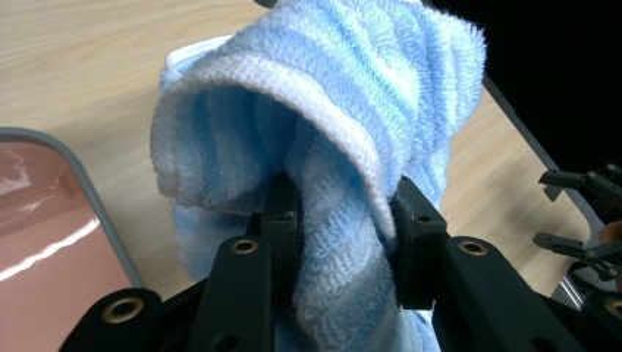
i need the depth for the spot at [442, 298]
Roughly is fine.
The depth is 7 cm.
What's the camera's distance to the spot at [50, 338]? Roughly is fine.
23 cm, roughly.
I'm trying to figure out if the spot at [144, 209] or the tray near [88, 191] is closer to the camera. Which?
The nearer one is the tray near [88, 191].
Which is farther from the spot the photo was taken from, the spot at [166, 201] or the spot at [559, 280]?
The spot at [559, 280] is the more distant one.
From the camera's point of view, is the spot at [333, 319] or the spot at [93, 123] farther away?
I think the spot at [93, 123].
